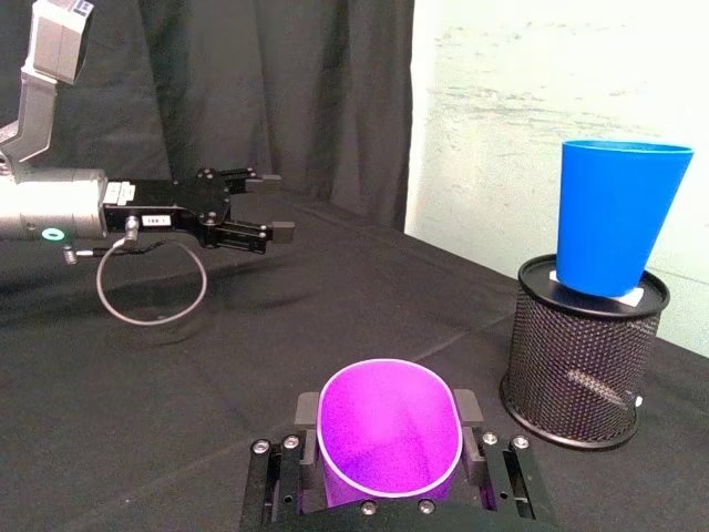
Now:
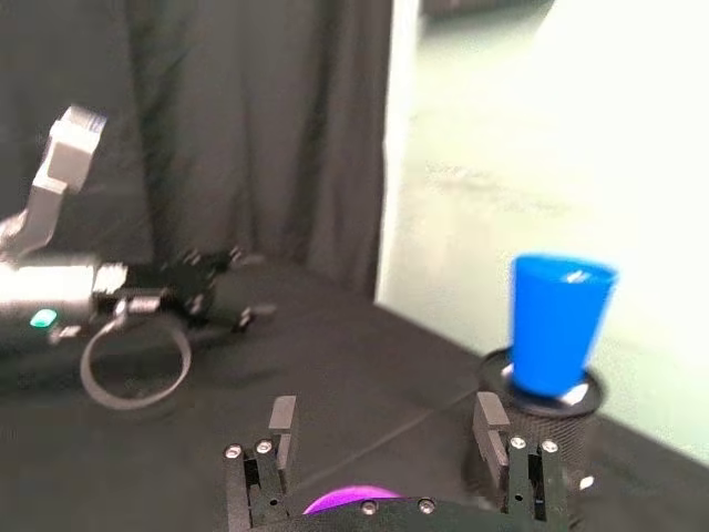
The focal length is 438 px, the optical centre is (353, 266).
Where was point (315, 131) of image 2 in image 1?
[335, 56]
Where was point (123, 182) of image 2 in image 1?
[137, 115]
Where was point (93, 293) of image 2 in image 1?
[103, 205]
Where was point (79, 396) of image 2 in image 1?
[100, 321]
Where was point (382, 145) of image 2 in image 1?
[408, 71]
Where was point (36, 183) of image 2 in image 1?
[24, 76]
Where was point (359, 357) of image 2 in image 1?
[387, 283]
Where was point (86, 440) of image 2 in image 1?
[108, 361]
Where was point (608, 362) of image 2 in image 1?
hidden
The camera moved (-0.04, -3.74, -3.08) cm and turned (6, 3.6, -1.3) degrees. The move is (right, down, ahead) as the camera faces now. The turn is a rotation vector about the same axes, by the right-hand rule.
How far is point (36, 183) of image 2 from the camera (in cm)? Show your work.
Match in image 1: (24, 76)
Lens distortion: small
Without the rotation = (24, 76) rotated by (-6, -3.6, 1.3) degrees = (-2, 113)
Parallax in y = 113 - 183 = -70 px
Pixels from centre = 113 - 266 = -153 px
Depth = (focal length * move down - pixels from centre * move ahead) / parallax = (438 * (-3.74) - (-153) * (-3.08)) / (-70) = (-1638.12 - 471.24) / (-70) = -2109.36 / (-70) = 30.1 cm
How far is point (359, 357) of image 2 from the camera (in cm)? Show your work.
Match in image 1: (387, 283)
Lens distortion: small
Without the rotation = (387, 283) rotated by (-6, -3.6, 1.3) degrees = (359, 330)
Parallax in y = 330 - 357 = -27 px
Pixels from centre = 330 - 266 = 64 px
Depth = (focal length * move down - pixels from centre * move ahead) / parallax = (438 * (-3.74) - 64 * (-3.08)) / (-27) = (-1638.12 - (-197.12)) / (-27) = -1441 / (-27) = 53.4 cm
